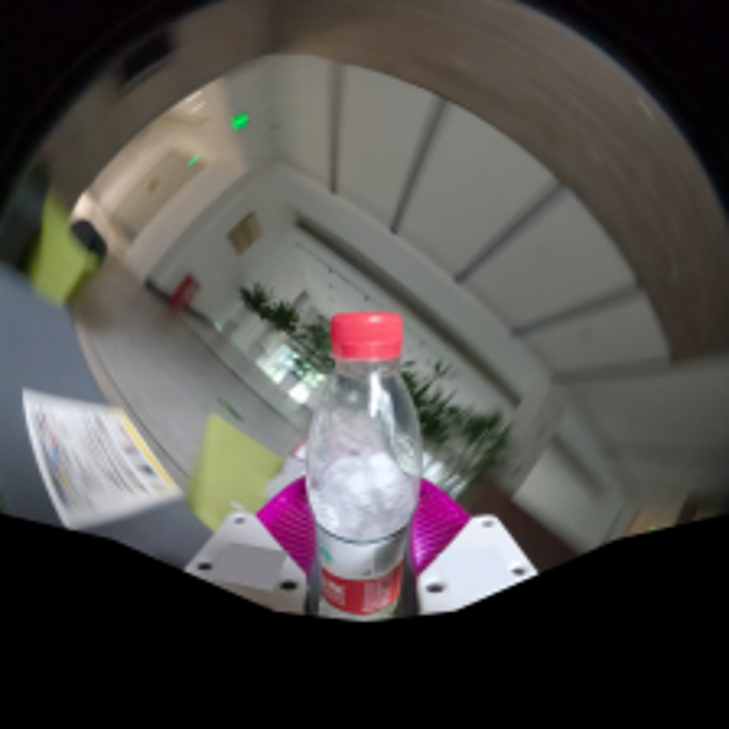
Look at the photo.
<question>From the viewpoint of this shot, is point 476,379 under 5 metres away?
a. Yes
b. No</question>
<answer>b</answer>
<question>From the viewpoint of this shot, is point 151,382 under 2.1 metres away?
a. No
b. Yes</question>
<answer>b</answer>
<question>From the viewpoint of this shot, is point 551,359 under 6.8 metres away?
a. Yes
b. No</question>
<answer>a</answer>
